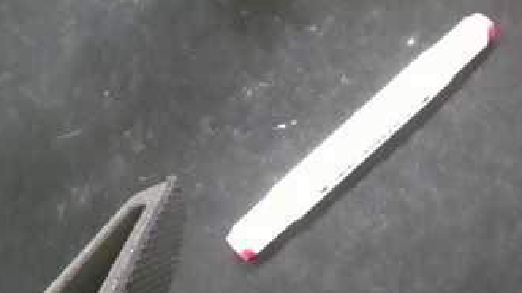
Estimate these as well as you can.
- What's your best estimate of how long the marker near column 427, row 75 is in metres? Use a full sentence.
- Based on the photo, the length of the marker near column 427, row 75 is estimated at 0.150 m.
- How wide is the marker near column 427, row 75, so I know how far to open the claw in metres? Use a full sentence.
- A grasp on the marker near column 427, row 75 requires a jaw opening of about 0.017 m.
